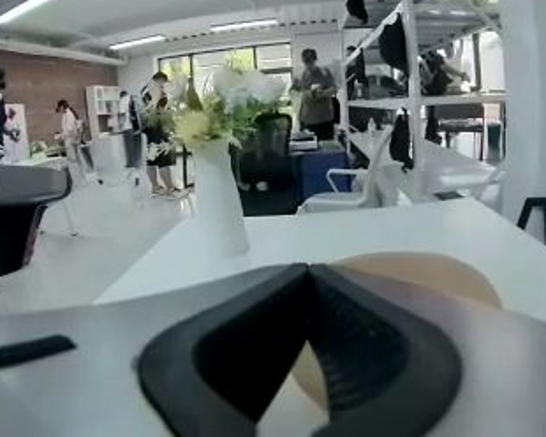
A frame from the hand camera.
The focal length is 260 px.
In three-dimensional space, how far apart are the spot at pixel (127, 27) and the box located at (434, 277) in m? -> 5.33 m.
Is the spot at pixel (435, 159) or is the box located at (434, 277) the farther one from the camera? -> The spot at pixel (435, 159).
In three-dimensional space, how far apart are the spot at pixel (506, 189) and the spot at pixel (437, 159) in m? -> 0.62 m.
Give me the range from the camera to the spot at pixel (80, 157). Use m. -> 4.33 m.
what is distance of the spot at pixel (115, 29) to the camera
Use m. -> 3.55 m.
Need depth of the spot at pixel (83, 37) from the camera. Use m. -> 3.64 m.
